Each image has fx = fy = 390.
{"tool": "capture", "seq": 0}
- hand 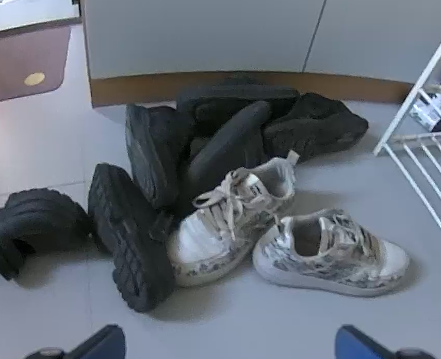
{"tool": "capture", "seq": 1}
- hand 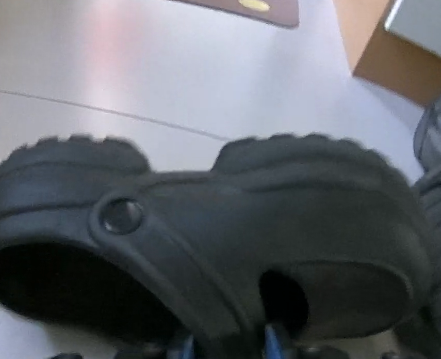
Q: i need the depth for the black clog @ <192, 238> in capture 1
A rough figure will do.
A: ~111 millimetres
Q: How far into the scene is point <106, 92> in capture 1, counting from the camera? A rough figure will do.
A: ~368 millimetres
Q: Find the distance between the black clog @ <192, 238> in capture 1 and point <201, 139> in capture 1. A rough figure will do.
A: ~242 millimetres
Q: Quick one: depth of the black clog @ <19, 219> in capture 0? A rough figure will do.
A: ~526 millimetres
